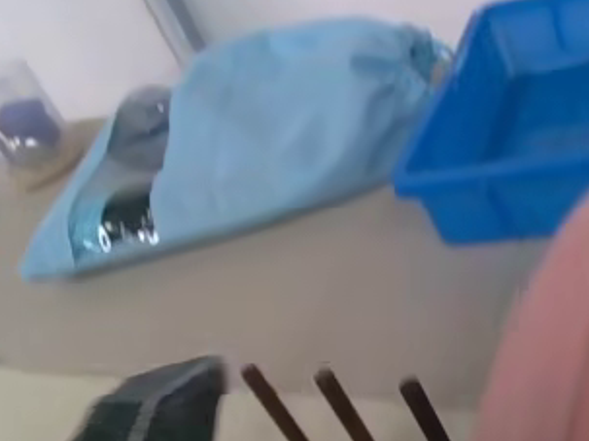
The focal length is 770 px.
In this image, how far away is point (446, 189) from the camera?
1.400 ft

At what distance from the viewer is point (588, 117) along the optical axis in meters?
0.518

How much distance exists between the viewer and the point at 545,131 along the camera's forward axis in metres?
0.531

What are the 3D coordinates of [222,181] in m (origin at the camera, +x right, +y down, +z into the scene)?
(-0.050, -0.027, 0.568)

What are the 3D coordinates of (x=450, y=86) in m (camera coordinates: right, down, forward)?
(0.102, -0.087, 0.502)

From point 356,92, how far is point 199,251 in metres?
0.167

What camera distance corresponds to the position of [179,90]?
668 millimetres

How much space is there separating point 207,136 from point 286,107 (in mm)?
69

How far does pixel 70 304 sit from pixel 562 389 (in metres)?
0.549

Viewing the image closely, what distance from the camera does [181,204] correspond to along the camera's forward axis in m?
0.575

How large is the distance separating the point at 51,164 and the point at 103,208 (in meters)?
0.258

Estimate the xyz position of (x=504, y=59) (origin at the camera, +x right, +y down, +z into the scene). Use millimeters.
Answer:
(158, -121, 578)

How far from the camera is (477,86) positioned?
53.5 cm

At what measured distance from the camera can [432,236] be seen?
0.476 m

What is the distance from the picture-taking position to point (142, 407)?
79 millimetres

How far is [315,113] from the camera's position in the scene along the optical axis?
1.827 ft

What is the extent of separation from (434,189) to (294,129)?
162 mm
